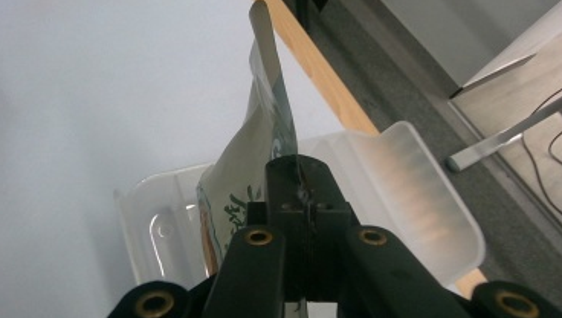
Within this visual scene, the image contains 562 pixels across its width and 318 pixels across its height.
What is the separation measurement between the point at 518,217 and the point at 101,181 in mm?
1613

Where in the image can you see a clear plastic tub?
(416,211)

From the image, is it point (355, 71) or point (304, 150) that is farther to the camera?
point (355, 71)

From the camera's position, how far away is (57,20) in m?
0.329

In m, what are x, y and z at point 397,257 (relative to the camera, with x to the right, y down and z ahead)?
(0.023, 0.020, 0.067)

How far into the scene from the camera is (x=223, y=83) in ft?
1.185

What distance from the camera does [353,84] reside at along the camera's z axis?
1.461 m

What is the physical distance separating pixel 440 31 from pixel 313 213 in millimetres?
1748

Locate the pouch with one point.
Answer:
[248, 155]

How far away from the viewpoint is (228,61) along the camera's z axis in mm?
378

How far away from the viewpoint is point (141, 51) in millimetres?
345

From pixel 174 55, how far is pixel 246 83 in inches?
3.27

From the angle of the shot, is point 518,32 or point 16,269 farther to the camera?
point 518,32

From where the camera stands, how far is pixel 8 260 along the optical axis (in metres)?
0.223

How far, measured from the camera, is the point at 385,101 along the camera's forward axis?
1.475 m

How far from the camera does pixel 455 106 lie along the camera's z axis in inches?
63.92

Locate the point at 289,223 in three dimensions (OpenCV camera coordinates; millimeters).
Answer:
(2, 16, 82)

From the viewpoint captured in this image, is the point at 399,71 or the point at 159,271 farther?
the point at 399,71

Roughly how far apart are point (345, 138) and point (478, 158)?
135.1 centimetres
